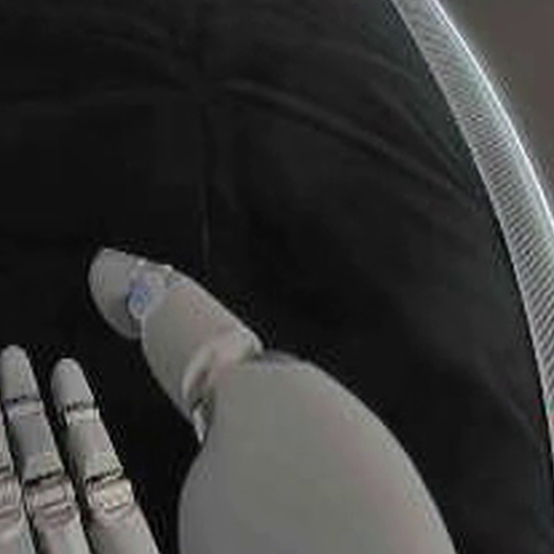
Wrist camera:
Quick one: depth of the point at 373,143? 1195 millimeters
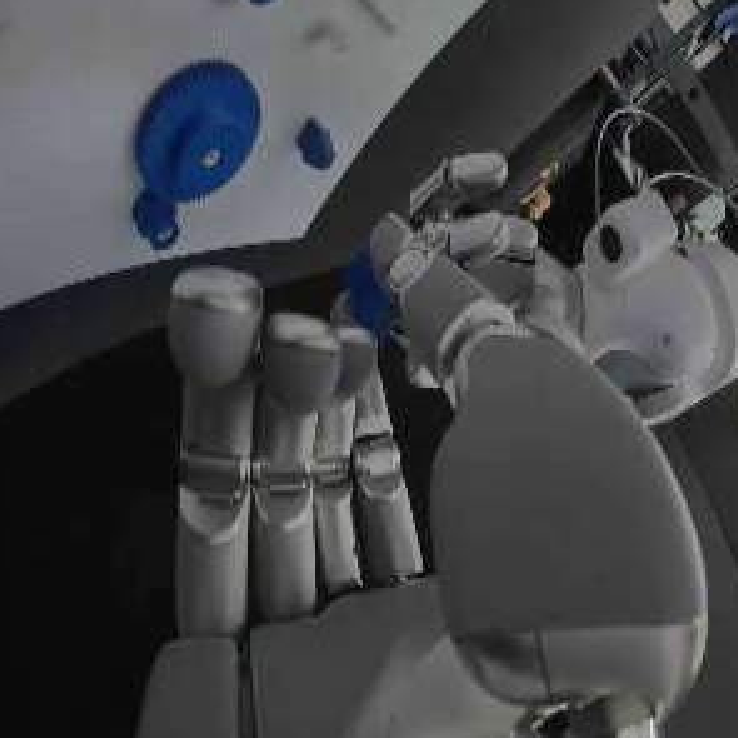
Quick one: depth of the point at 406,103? 249 millimeters
